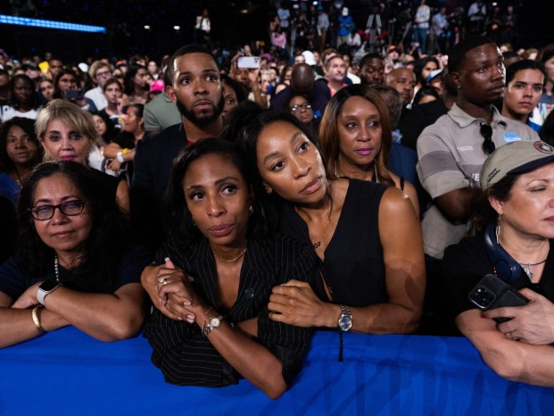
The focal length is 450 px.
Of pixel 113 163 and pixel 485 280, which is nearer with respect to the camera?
pixel 485 280

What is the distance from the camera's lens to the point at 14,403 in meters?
1.64

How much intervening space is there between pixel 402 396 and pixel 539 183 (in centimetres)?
92

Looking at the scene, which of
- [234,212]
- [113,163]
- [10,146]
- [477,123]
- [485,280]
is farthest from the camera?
[113,163]

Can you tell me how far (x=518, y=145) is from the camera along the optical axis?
1.75 meters

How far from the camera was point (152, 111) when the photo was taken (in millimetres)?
4279

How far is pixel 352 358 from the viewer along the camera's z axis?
4.91 feet

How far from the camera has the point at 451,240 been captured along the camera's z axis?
2440 mm

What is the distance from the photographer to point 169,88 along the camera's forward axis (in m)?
2.85

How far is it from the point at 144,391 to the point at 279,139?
3.40ft

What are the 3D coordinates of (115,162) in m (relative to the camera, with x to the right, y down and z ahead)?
(-1.69, -0.47, 4.69)

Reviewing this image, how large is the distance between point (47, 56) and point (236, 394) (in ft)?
42.2

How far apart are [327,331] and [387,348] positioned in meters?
0.21

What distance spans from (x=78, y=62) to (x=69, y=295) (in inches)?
688

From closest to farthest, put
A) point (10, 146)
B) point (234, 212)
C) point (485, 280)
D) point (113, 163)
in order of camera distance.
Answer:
point (485, 280)
point (234, 212)
point (10, 146)
point (113, 163)

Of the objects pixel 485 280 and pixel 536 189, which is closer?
pixel 485 280

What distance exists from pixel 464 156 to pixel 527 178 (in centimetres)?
82

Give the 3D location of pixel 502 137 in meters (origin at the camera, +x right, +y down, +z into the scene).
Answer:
(1.28, -0.40, 2.56)

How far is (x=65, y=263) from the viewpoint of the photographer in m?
1.92

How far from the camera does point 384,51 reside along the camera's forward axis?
1551 centimetres

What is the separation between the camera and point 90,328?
1.62 metres

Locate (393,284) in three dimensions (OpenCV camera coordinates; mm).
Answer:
(459, 300, 1771)

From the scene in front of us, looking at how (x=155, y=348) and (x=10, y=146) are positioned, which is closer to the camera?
(x=155, y=348)
